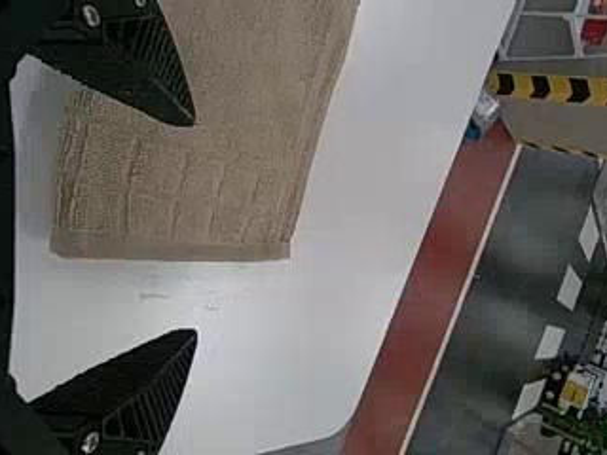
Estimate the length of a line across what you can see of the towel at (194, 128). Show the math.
Physical size: about 16.8 cm
Endpoints: (57, 126), (317, 131)
Apparent size = sqrt((317 - 57)^2 + (131 - 126)^2) = 260 px
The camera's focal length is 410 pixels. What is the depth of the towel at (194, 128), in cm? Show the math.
Distance from the camera = focal length * physical size / apparent size = 410 * 16.8 / 260 = 26.5 cm
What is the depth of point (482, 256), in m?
3.162
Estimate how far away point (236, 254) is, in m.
0.296
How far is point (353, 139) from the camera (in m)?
0.384
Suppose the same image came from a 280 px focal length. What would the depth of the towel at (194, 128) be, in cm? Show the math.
Distance from the camera = focal length * physical size / apparent size = 280 * 16.8 / 260 = 18.1 cm
